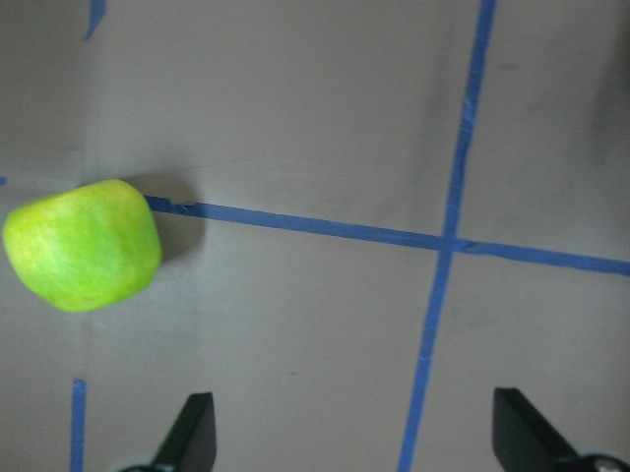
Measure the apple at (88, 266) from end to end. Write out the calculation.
Real size ≈ 6.9 cm
Endpoints: (67, 191), (100, 307)
Apparent size = √((100 − 67)² + (307 − 191)²) = 121 px
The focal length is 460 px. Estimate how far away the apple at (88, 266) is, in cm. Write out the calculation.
Depth = focal length × real size / apparent size = 460 × 6.9 / 121 = 26.2 cm
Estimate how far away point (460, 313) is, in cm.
32.6
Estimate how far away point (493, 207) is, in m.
0.31
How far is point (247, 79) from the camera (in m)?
0.30
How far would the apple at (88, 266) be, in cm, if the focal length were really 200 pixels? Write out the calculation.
Depth = focal length × real size / apparent size = 200 × 6.9 / 121 = 11.4 cm
